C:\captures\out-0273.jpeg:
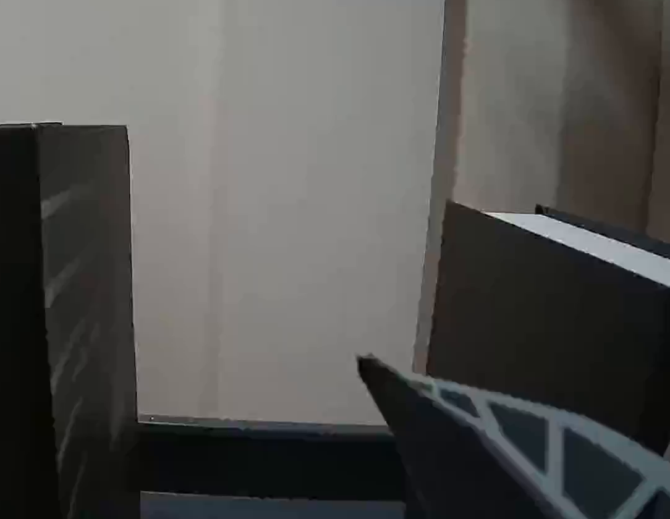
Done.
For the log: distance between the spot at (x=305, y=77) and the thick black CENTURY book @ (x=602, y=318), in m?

1.27m

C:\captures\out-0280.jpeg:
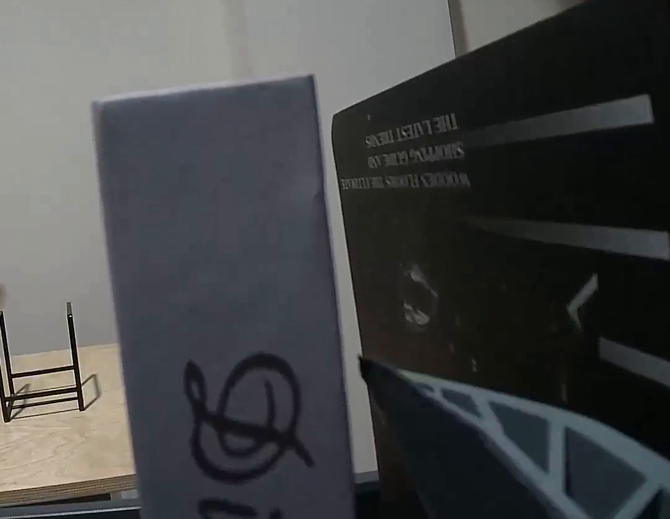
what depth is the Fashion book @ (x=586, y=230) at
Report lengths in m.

0.11m

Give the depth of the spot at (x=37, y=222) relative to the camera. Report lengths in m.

1.37m

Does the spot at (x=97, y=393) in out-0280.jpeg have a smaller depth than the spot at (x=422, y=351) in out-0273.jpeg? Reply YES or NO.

YES

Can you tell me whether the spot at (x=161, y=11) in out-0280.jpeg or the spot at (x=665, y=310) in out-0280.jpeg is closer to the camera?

the spot at (x=665, y=310) in out-0280.jpeg

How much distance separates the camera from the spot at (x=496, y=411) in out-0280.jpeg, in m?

0.10m

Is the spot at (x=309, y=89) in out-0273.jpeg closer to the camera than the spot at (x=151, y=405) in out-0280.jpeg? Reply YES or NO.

NO

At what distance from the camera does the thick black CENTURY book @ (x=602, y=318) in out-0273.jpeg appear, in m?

0.18m

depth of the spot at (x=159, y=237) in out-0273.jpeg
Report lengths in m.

1.54m

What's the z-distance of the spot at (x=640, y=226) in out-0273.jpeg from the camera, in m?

1.93m

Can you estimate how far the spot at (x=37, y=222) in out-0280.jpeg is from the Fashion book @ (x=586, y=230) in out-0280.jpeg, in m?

1.47m

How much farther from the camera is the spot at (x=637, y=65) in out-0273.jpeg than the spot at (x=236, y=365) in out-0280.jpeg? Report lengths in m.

1.74m

